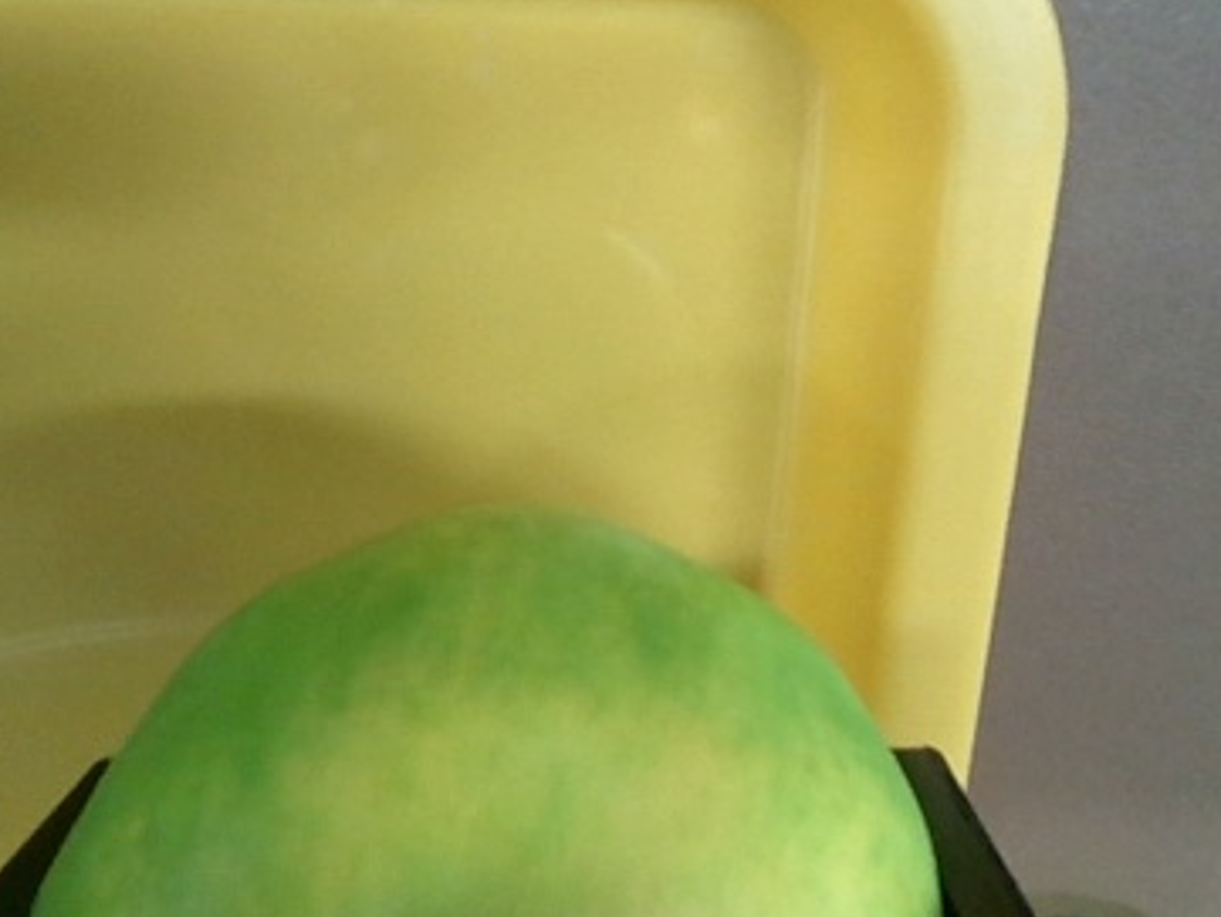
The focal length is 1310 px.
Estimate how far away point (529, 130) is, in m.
0.167
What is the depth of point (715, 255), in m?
0.173
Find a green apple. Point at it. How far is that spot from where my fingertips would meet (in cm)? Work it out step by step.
Where the fingertips would meet: at (520, 783), depth ≈ 16.4 cm
Green apple: at (505, 817), depth ≈ 10.0 cm
Forward = object depth − fingertip depth = 10.0 − 16.4 = -6.4 cm
Right of the fingertips ≈ 0.3 cm
Down from the fingertips ≈ -2.1 cm
Total distance = √(forward² + right² + down²) = √((-6.4)² + 0.3² + (-2.1)²) = 6.7 cm
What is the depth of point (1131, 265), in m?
0.183
